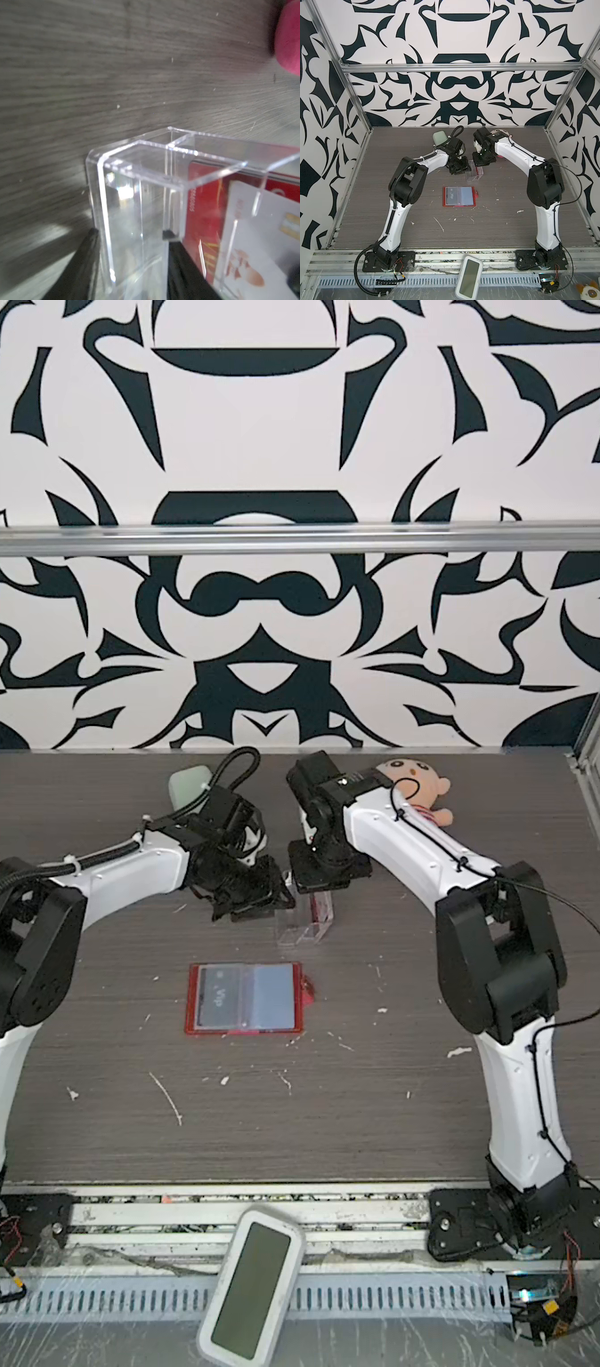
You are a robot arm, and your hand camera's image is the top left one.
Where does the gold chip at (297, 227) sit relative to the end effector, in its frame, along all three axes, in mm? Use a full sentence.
For the jaws to reach the gold chip at (297, 227), they need to travel 74 mm right, 25 mm up and 13 mm back.
